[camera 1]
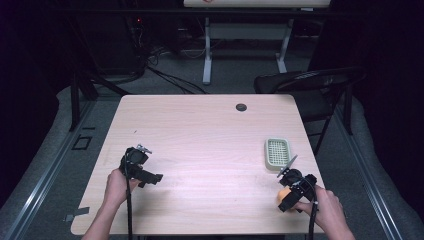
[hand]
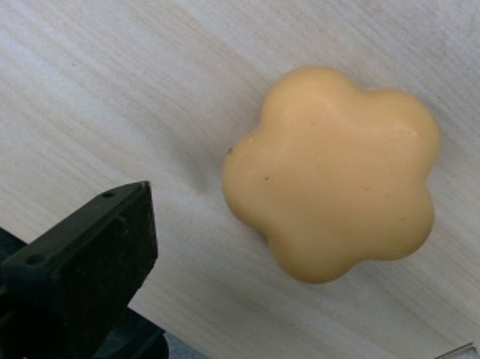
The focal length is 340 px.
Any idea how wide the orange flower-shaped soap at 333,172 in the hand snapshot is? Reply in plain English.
2.3 inches, roughly.
